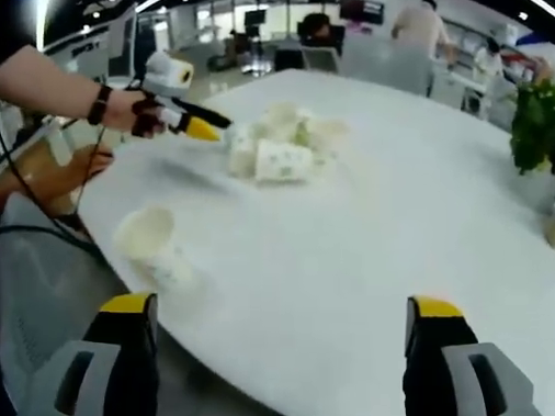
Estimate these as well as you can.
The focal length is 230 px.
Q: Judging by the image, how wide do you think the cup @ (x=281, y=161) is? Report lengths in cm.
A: That'd be about 6.0 centimeters.
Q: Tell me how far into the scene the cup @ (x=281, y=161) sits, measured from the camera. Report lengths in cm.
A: It's about 34.9 centimeters away.
